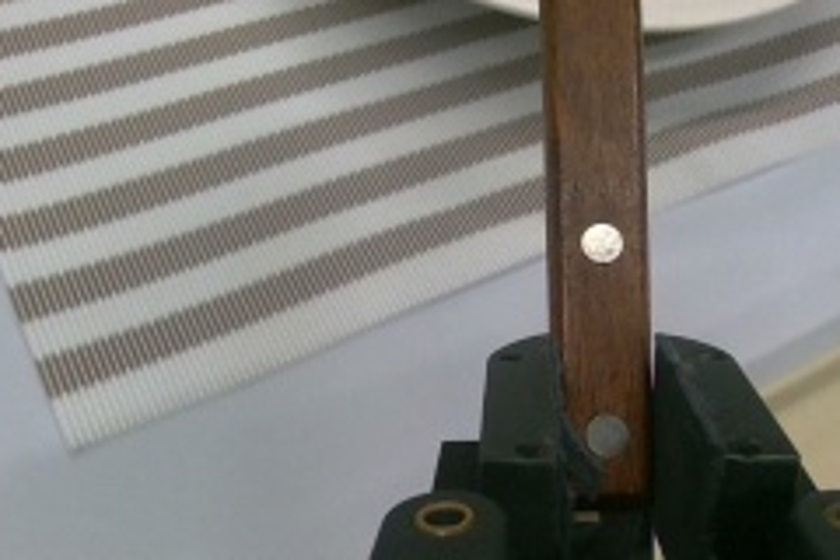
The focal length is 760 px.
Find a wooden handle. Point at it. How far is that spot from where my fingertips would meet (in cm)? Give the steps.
Where the fingertips would meet: pixel (596, 405), depth ≈ 11.2 cm
Wooden handle: pixel (586, 183), depth ≈ 10.2 cm
Ahead = object depth − fingertip depth = 10.2 − 11.2 = -1.0 cm
Right of the fingertips ≈ -0.2 cm
Down from the fingertips ≈ -3.0 cm
Distance = √(ahead² + right² + down²) = √((-1.0)² + (-0.2)² + (-3.0)²) = 3.2 cm
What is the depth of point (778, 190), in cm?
24.0
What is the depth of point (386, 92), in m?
0.234
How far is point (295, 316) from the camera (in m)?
0.199
